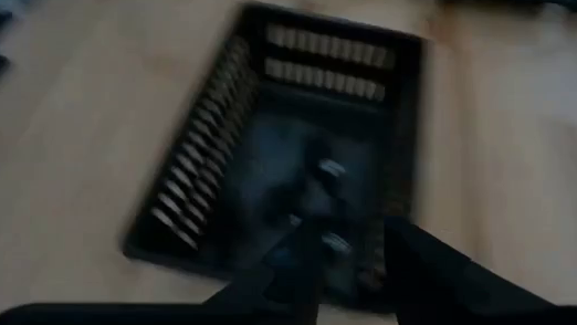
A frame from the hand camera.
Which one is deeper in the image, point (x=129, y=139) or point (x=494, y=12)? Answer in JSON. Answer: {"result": "point (x=494, y=12)"}
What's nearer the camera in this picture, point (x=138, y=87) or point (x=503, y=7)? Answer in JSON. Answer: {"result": "point (x=138, y=87)"}
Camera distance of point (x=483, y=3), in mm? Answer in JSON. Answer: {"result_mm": 307}
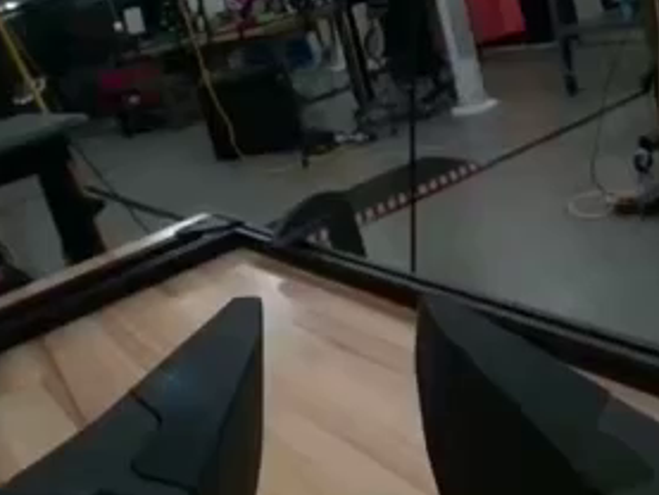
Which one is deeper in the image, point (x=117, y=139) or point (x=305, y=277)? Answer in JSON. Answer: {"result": "point (x=117, y=139)"}
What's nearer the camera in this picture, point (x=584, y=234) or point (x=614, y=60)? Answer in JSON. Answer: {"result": "point (x=584, y=234)"}
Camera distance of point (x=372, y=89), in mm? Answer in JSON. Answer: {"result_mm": 4781}
